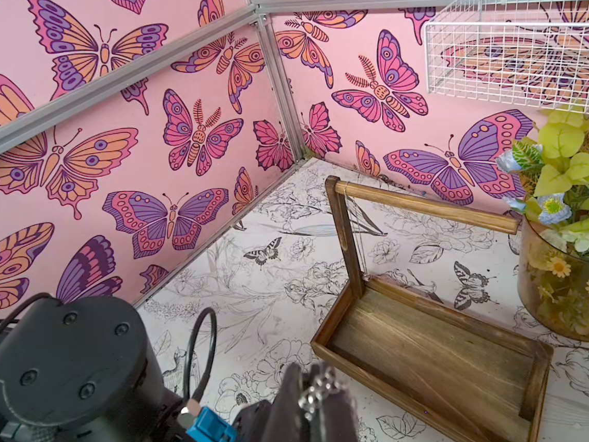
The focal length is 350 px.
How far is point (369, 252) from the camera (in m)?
0.702
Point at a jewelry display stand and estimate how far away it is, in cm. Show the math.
Pixel: (427, 360)
Edges: (332, 306), (552, 357)
Size in pixels = √((552 - 332)² + (357 - 306)²) = 226 px
Actual size ≈ 31.9 cm
Distance = focal length × actual size / size in pixels = 350 × 31.9 / 226 = 49.4 cm
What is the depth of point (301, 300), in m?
0.657
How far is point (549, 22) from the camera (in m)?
0.480
